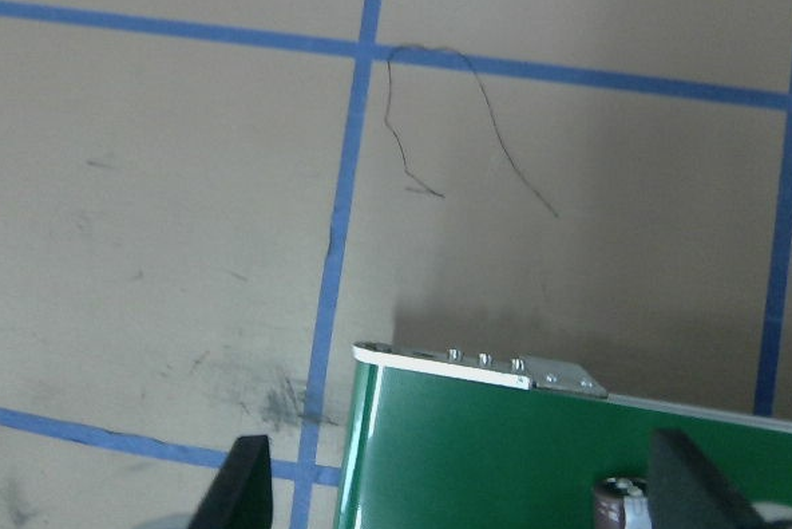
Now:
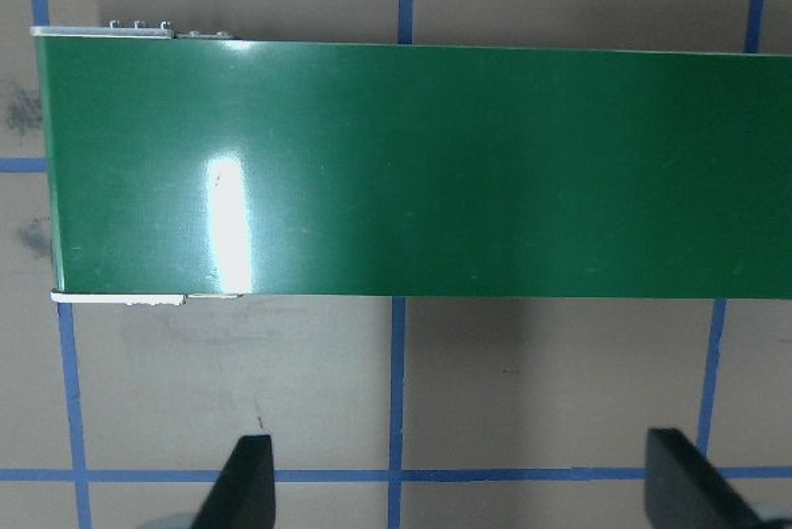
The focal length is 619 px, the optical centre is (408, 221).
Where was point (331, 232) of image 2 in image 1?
out of view
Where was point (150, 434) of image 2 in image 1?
out of view
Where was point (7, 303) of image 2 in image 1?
out of view
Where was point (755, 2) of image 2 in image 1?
out of view
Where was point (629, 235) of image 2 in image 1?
out of view
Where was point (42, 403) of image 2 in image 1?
out of view
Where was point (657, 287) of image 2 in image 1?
out of view
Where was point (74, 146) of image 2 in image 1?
[377, 505]
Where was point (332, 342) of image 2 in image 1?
out of view
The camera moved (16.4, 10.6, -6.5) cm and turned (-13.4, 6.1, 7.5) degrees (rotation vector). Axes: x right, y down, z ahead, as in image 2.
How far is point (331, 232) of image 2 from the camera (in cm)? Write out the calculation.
Match in image 1: out of view, so can't triangulate
Depth ≈ 37.8 cm
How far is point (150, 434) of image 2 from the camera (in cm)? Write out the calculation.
Match in image 1: out of view, so can't triangulate
Depth ≈ 46.9 cm
